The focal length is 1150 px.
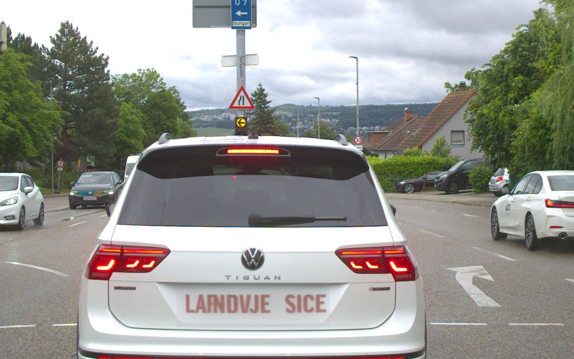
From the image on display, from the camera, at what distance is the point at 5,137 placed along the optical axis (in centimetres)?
6805

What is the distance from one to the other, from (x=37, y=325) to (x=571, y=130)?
2592 cm

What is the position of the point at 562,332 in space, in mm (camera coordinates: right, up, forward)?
(2520, -1392, 10500)

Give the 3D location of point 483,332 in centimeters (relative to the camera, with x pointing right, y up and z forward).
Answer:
(178, -137, 1036)

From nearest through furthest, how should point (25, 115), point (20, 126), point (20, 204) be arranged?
point (20, 204)
point (20, 126)
point (25, 115)

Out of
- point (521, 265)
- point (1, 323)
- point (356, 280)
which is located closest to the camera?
point (356, 280)

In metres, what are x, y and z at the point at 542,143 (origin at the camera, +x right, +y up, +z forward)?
(9.37, 1.32, 42.06)

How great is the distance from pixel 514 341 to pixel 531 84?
37.7 metres

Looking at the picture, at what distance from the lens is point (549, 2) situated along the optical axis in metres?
40.8

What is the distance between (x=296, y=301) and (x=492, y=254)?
1479 cm

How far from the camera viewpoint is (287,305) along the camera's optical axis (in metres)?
5.41

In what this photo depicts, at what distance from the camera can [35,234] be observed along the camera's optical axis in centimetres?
2621

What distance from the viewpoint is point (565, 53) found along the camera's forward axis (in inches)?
1596

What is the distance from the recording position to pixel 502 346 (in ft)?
32.0

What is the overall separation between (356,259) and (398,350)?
1.53ft

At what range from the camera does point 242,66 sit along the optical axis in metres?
35.6

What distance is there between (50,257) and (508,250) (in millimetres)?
8099

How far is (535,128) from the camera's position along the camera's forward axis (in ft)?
139

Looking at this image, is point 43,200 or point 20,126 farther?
point 20,126

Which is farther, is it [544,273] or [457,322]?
[544,273]

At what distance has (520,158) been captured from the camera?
48.3 metres

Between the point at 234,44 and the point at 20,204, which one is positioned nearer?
the point at 20,204

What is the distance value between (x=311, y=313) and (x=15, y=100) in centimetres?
6510
